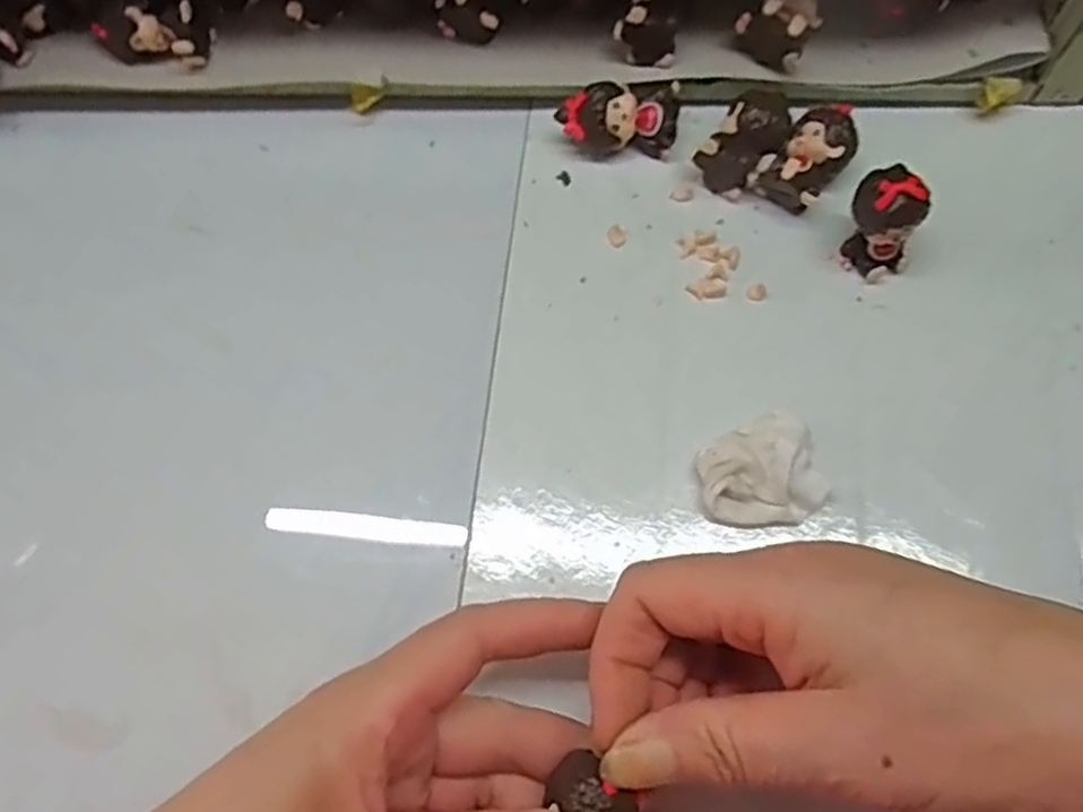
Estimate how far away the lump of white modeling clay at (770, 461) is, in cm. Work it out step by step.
Edges: (697, 482), (827, 482)
Actual span ≈ 4.3 cm
Span in pixels = 827 − 697 = 130 px
Focal length ≈ 850 px
Depth = focal length × actual span ÷ span in pixels = 850 × 4.3 ÷ 130 = 28.1 cm
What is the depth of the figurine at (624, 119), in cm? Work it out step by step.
Edges: (553, 117), (678, 116)
Actual span ≈ 4.8 cm
Span in pixels = √((678 − 553)² + (117 − 116)²) = 125 px
Depth = focal length × actual span ÷ span in pixels = 850 × 4.8 ÷ 125 = 32.6 cm
